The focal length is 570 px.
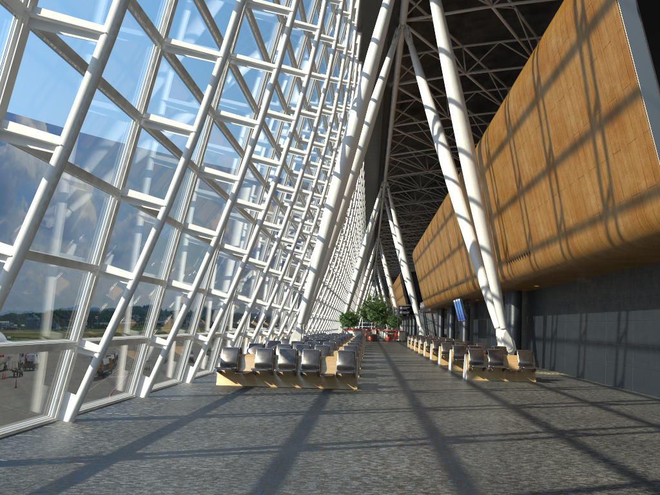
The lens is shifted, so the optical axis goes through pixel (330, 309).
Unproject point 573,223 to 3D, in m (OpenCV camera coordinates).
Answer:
(5.53, -1.95, 12.88)

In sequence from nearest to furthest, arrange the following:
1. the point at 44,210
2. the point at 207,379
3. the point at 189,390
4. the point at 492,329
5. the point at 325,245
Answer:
the point at 44,210 → the point at 189,390 → the point at 207,379 → the point at 325,245 → the point at 492,329

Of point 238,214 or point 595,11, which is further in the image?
point 238,214

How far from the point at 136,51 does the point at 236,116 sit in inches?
129

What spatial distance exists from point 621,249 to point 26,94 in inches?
416

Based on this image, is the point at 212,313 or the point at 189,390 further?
the point at 212,313

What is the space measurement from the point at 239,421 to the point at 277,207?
11.6 m

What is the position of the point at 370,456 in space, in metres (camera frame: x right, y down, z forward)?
(0.45, 1.64, 6.35)

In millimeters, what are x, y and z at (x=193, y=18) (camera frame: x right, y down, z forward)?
(-2159, -4583, 8955)

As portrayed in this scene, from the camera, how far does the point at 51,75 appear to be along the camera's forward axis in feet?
19.9

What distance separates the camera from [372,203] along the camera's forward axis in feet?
192

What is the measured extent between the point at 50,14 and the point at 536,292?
2016 centimetres

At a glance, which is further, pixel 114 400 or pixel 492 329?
pixel 492 329

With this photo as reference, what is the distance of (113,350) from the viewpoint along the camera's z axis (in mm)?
9430

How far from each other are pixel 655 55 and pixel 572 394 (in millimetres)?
8714

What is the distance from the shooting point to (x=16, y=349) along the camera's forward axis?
6649 mm

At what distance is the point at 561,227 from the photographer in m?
13.7

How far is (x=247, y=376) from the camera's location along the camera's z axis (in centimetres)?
1313

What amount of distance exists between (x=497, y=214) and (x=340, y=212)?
6353 millimetres

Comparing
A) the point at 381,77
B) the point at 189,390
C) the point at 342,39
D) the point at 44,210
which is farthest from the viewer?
the point at 381,77

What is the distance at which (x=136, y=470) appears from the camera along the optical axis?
5512 mm

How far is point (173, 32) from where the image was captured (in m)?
8.44

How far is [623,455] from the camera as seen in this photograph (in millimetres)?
6692
